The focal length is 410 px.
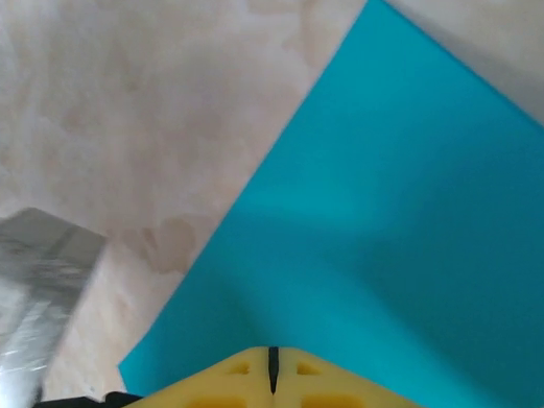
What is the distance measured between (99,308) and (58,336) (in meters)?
0.156

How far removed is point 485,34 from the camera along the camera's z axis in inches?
3.69

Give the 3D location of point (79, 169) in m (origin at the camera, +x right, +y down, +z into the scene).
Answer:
(-0.110, -0.020, 0.235)

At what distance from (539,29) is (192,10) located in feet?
0.396

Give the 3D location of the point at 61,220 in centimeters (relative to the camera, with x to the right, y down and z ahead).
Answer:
(-5.8, 0.5, 11.2)

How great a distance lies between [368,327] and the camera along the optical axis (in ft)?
0.382

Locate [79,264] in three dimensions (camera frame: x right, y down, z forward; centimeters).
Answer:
(-4.2, 1.3, 8.9)

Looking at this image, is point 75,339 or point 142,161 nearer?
point 142,161

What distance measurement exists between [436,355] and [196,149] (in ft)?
0.367

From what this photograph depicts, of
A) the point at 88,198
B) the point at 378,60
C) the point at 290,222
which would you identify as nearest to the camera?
the point at 378,60

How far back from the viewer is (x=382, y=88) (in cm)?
11.1

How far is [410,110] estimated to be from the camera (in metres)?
0.106

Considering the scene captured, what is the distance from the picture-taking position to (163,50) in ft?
0.576

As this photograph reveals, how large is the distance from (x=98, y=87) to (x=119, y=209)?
2.57 inches

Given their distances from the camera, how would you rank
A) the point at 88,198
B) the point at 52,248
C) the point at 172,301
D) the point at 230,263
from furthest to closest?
the point at 88,198
the point at 172,301
the point at 230,263
the point at 52,248

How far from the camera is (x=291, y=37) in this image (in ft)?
0.427

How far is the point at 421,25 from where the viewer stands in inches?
4.06

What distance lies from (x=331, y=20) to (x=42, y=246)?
9.7 centimetres

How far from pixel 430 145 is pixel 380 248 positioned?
1.20 inches

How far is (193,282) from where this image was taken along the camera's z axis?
0.560 ft

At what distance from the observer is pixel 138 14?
7.33 inches

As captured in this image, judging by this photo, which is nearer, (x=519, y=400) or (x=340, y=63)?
(x=519, y=400)

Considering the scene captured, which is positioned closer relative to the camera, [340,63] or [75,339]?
[340,63]
